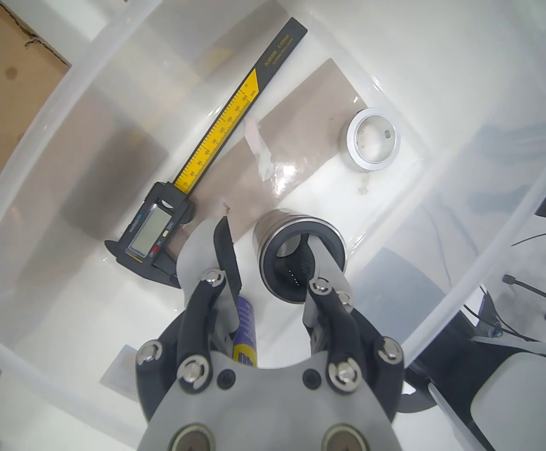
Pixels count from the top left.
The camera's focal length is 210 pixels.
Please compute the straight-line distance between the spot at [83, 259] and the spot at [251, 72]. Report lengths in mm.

200 mm.

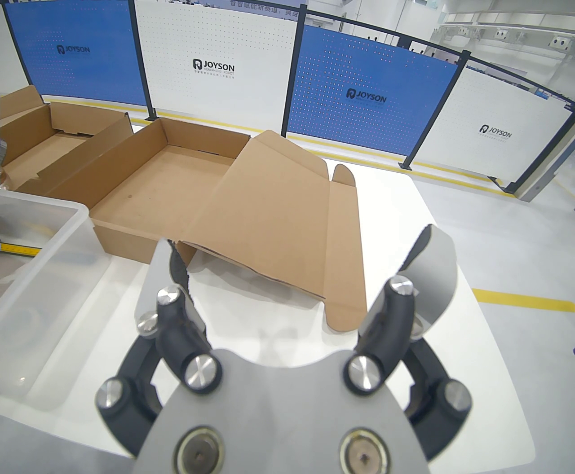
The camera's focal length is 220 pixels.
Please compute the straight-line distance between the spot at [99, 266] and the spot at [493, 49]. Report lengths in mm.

3979 mm.

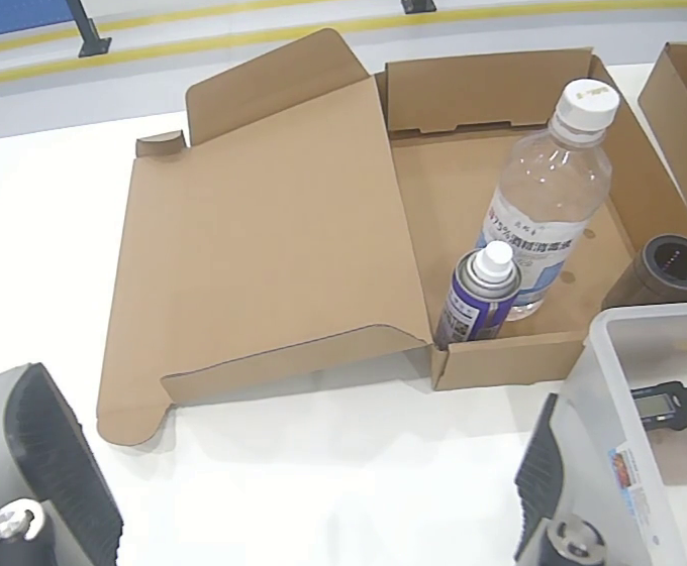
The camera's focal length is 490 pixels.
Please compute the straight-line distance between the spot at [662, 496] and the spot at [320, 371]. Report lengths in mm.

240 mm.

